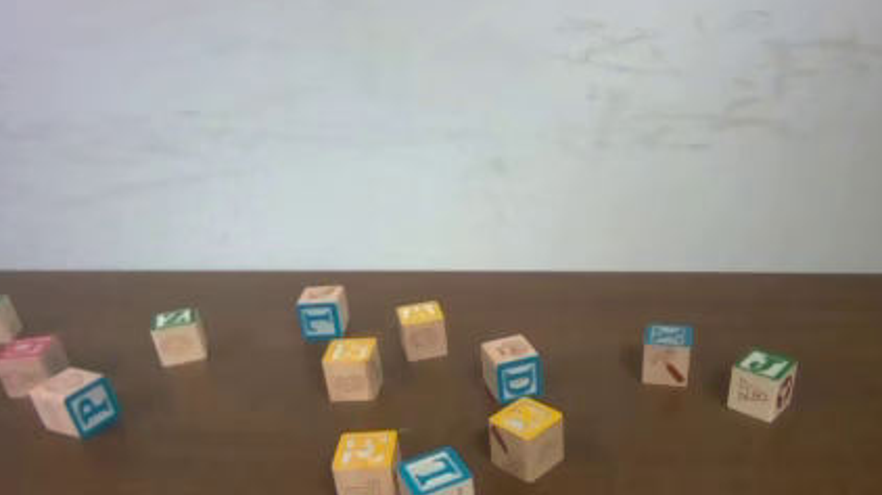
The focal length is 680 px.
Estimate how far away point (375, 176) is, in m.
0.601
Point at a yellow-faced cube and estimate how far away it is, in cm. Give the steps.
Pixel: (525, 427)
Opposite edges: (526, 399), (526, 481)
Span in the image = 481 − 399 = 82 px
Real span ≈ 4.5 cm
Depth = focal length × real span / span in the image = 680 × 4.5 / 82 = 37.3 cm
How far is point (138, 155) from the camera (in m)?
0.603
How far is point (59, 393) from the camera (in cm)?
41.0
